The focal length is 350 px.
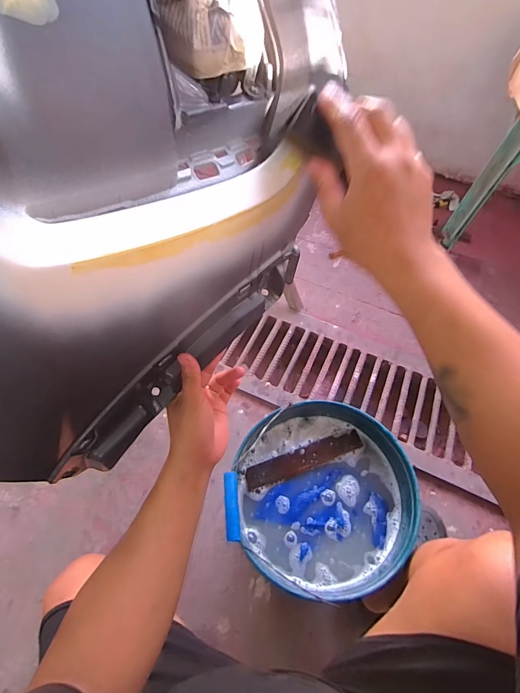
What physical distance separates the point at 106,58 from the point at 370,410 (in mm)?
919

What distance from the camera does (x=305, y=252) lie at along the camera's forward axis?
1.286 meters

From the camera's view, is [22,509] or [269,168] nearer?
[269,168]

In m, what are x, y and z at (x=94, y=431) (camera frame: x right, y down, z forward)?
(-0.194, 0.099, 0.414)

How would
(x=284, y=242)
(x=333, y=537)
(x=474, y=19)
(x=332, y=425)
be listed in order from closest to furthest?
(x=284, y=242) → (x=333, y=537) → (x=332, y=425) → (x=474, y=19)

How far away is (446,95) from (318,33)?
4.875 ft

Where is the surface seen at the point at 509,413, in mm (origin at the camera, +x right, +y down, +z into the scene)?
(187, 50, 263)

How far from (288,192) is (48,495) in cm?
95.4

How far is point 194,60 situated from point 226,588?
3.024 feet

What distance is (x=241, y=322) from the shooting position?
1.515 feet

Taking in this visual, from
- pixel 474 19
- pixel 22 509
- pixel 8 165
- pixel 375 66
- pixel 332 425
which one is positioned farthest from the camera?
pixel 375 66

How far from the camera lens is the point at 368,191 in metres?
0.289

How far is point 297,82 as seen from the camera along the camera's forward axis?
1.096ft

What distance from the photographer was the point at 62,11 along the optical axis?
206mm

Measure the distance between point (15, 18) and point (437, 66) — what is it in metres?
1.702

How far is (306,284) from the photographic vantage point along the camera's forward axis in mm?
1218

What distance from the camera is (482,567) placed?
0.377m

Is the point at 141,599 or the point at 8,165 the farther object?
the point at 141,599

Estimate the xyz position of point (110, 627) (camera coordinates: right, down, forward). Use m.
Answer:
(-0.143, 0.268, 0.338)

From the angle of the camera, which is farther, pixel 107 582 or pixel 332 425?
pixel 332 425

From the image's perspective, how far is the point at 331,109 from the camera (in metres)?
0.291

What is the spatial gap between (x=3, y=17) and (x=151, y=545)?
435 mm

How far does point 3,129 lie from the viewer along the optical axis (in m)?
0.199
